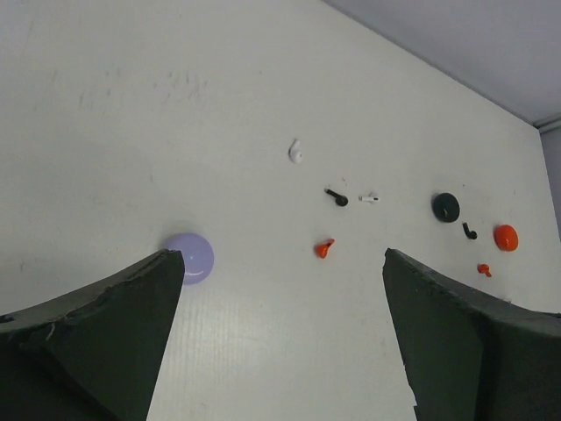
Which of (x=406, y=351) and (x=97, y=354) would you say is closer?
(x=97, y=354)

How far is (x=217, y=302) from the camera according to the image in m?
0.341

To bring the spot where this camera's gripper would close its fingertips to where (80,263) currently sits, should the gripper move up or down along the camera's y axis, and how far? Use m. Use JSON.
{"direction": "down", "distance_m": 0.024}

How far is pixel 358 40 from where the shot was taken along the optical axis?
55.4cm

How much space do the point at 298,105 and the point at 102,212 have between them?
27.6 cm

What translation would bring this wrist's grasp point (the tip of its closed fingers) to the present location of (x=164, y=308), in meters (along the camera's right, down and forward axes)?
(-0.043, 0.017, -0.022)

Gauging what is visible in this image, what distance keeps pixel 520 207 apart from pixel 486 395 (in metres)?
0.766

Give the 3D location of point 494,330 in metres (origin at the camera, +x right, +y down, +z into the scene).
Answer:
(0.043, 0.024, 0.069)

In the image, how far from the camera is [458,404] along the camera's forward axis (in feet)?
0.275

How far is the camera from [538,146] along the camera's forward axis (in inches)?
31.88

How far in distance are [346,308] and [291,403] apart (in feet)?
0.409

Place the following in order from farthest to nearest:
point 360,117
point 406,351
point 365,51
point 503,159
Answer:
point 503,159 > point 365,51 > point 360,117 > point 406,351

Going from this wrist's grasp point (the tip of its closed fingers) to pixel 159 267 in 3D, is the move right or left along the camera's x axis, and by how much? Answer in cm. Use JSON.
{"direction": "left", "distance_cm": 4.3}

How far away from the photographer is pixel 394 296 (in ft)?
0.435

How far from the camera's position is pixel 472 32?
1.985ft

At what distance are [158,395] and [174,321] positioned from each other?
0.204 feet

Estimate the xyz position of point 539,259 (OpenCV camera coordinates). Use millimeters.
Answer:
(521, 91, 684)

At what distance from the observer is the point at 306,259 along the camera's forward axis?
0.405 m

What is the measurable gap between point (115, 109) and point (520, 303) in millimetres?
706

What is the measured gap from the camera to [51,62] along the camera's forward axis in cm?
31.5

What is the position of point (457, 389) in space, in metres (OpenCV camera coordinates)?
(0.044, 0.043, 0.084)

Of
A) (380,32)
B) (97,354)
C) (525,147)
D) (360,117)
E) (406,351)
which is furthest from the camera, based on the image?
(525,147)

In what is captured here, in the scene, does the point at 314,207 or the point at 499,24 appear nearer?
the point at 314,207

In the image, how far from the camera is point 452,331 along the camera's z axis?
86mm

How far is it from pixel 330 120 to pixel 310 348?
29.8 centimetres

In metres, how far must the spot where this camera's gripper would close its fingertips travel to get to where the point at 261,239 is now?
0.234

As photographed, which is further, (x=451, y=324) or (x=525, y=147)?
(x=525, y=147)
